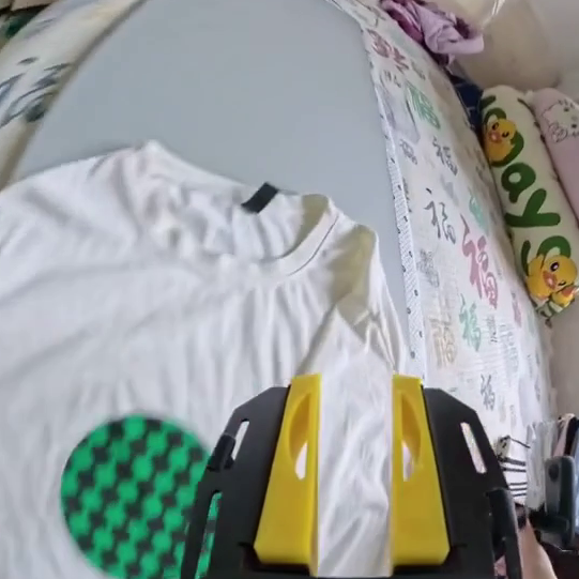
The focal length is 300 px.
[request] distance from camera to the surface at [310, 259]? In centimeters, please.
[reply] It's about 28.7cm away.
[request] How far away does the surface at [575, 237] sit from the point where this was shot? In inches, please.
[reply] Somewhere near 26.3in.
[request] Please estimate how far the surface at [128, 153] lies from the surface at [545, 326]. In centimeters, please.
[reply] Roughly 148.5cm.
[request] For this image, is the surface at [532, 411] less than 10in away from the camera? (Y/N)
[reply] N
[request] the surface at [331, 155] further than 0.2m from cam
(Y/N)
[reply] Y
